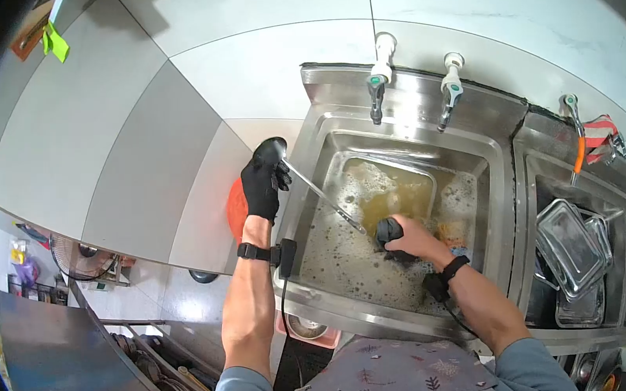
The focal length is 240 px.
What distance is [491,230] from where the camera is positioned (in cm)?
43.5

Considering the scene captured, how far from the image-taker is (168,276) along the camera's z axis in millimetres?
1903

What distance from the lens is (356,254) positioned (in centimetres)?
61.9

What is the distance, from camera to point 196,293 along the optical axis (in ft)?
5.843

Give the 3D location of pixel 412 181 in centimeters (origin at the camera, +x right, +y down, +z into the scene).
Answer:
(28.4, -4.3, 65.3)

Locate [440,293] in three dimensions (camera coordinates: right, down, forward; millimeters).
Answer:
(259, 198, 414)

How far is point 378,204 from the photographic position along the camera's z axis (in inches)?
25.58

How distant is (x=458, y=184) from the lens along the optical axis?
60.2cm

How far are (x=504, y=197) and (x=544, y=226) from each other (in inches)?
8.89

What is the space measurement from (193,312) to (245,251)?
1799mm

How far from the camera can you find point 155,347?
1.264 meters

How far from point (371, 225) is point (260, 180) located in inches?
13.17

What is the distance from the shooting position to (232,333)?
0.316 metres

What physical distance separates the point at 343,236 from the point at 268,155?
322mm

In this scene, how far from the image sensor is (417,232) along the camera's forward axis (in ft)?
1.635

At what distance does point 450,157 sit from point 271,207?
52.9 centimetres

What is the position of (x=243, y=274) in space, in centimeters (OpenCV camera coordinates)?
(-11.6, 12.8, 37.2)
